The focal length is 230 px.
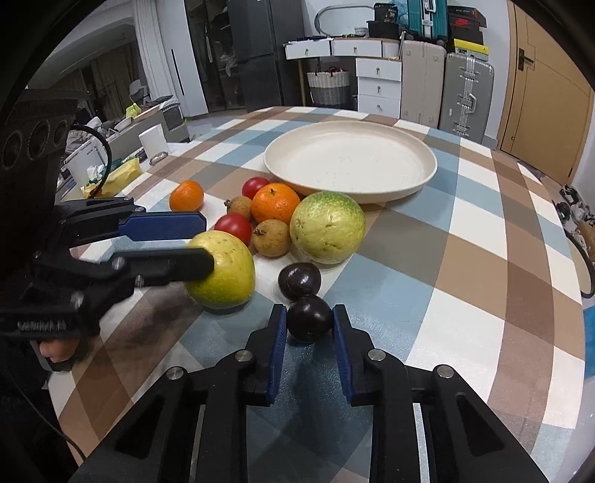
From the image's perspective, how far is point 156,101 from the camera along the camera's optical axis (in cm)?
124.8

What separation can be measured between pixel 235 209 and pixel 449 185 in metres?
0.239

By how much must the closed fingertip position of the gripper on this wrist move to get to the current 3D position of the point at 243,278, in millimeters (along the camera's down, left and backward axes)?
(-23, 40, -3)

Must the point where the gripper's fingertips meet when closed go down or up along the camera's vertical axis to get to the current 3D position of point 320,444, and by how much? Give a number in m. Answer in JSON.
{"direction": "down", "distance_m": 0.064}

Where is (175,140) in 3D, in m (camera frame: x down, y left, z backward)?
(-0.941, 1.069, -1.435)

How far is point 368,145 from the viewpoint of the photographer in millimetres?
288

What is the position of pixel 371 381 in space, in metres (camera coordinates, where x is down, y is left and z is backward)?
(0.043, -0.022, -0.068)

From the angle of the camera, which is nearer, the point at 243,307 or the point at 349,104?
the point at 243,307

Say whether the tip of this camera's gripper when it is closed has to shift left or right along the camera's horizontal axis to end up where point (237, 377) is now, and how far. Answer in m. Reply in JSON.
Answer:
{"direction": "left", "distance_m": 0.025}

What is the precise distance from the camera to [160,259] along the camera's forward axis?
99 mm

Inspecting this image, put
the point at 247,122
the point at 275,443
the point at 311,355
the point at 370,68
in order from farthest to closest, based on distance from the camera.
the point at 370,68 > the point at 247,122 > the point at 311,355 > the point at 275,443

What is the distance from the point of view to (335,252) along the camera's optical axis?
14.3 cm

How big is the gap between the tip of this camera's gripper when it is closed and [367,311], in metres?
0.040

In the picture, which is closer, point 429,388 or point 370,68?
point 429,388

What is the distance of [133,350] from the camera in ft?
0.433

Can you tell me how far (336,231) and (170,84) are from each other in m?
4.056

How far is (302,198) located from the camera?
214mm

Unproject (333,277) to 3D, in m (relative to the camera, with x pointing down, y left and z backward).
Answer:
(0.015, -0.018, -0.162)

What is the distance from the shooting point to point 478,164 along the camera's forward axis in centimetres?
26.3

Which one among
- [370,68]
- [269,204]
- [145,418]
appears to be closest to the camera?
[145,418]

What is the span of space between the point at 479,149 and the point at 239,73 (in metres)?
2.607

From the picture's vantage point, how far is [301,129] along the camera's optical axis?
292 millimetres

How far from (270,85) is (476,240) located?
2.409m

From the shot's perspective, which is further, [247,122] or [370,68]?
[370,68]

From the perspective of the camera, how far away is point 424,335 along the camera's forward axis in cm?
12.5

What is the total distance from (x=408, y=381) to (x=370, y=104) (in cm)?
243.6

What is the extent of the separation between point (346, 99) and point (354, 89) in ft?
0.486
